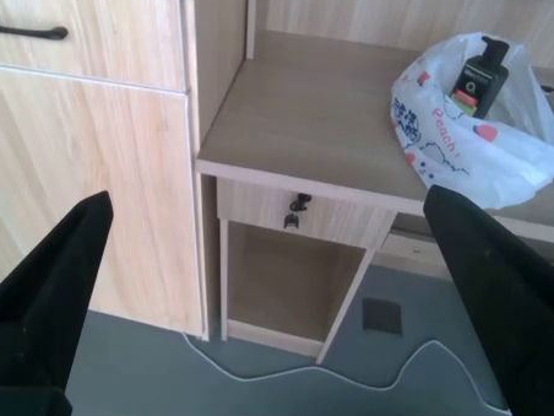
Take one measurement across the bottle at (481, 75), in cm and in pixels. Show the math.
Real size ≈ 5.8 cm
Opposite edges: (464, 66), (501, 86)
Size in pixels = sqrt((501 - 464)^2 + (86 - 66)^2) = 42 px
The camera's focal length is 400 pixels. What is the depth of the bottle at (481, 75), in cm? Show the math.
Distance = focal length * real size / size in pixels = 400 * 5.8 / 42 = 55.2 cm
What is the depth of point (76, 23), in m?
0.458
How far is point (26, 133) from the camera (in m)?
0.600
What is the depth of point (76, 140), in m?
0.590
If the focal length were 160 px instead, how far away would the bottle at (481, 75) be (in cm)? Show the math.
Distance = focal length * real size / size in pixels = 160 * 5.8 / 42 = 22.1 cm
